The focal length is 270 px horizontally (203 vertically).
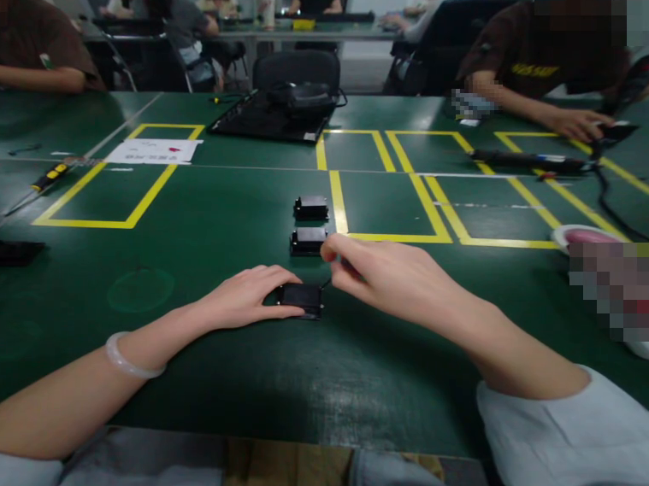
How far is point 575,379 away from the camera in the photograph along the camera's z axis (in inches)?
8.86

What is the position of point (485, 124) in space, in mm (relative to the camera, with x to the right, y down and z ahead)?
(466, -473, 937)

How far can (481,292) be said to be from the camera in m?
0.429

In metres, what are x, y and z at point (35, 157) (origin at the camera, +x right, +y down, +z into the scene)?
(-0.736, -0.293, 0.576)

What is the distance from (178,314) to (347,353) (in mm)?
200

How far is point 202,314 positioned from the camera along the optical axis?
264 mm

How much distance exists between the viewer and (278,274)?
334 millimetres

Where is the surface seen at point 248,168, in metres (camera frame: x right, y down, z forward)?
(-0.180, -0.231, 0.618)

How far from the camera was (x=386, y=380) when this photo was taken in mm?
302

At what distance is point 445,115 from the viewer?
3.540 ft

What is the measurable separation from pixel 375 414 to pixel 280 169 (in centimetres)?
59.5

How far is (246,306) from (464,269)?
13.53 inches

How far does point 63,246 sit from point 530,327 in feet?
2.277

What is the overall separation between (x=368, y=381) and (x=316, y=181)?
0.496m

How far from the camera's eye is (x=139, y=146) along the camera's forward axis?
65.1cm

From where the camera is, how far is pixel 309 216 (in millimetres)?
501

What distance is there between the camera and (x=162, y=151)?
25.47 inches
